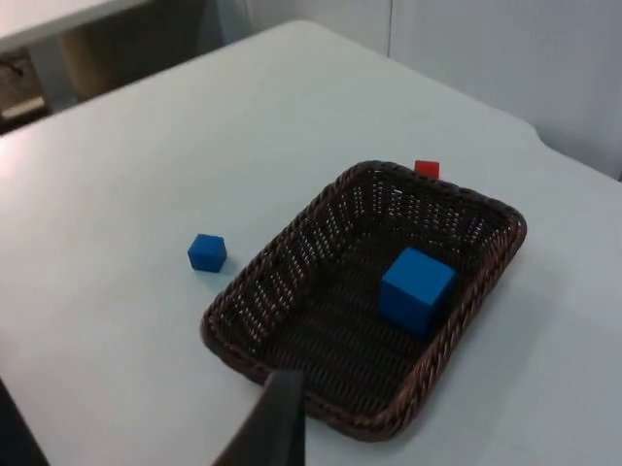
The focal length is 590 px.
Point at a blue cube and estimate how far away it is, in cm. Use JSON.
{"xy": [415, 288], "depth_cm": 50.8}
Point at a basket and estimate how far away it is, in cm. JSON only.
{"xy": [291, 243], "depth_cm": 55.3}
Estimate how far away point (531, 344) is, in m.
0.54
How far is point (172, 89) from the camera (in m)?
0.90
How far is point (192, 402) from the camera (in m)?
0.51
